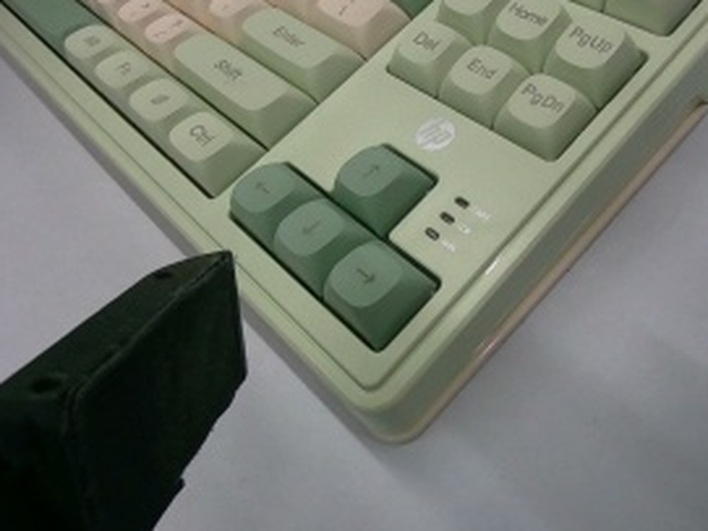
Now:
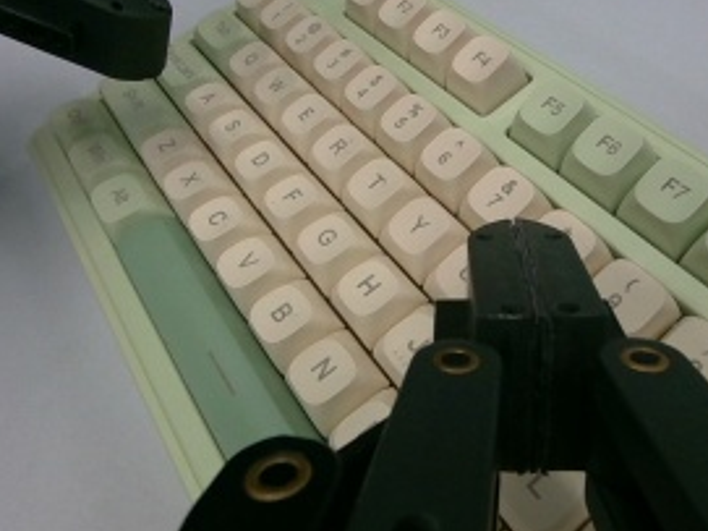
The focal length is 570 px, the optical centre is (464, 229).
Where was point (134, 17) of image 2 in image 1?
out of view
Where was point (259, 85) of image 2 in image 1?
out of view
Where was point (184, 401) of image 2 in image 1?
out of view
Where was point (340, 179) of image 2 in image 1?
out of view
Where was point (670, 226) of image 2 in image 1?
out of view
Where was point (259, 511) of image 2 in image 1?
on the gripper
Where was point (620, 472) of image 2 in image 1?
on the gripper
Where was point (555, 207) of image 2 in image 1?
out of view
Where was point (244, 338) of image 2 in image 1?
out of view
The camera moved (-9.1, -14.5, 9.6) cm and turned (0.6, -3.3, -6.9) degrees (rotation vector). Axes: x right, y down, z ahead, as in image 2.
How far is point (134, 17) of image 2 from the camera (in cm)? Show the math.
Match in image 1: out of view, so can't triangulate
Depth: about 14.1 cm
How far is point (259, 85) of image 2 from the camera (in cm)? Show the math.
Match in image 1: out of view, so can't triangulate
Depth: about 18.1 cm
